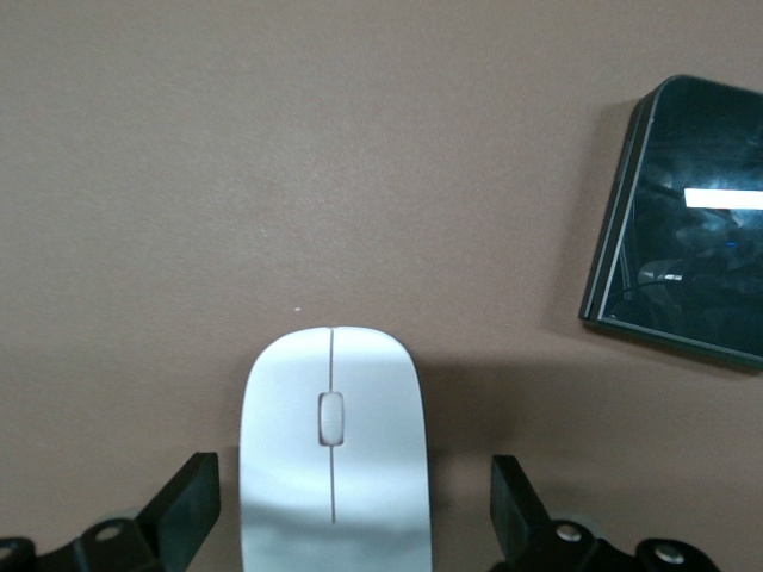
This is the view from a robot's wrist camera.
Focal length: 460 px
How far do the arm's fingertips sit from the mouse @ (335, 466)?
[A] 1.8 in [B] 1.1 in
B

